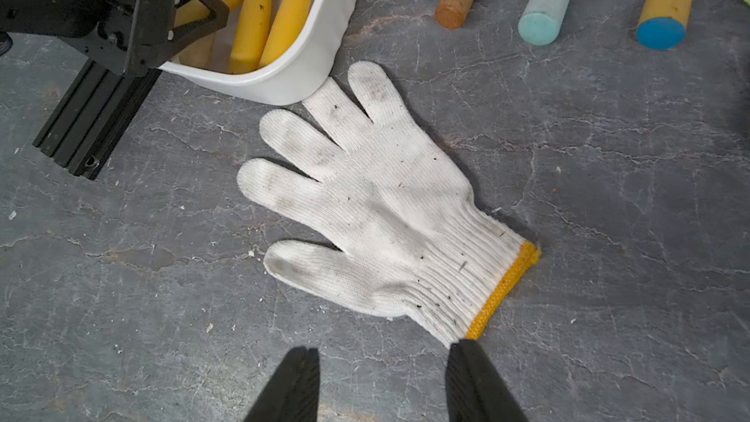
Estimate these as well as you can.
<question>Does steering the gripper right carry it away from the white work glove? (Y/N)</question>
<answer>N.</answer>
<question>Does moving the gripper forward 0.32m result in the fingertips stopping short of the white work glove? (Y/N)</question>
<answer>N.</answer>
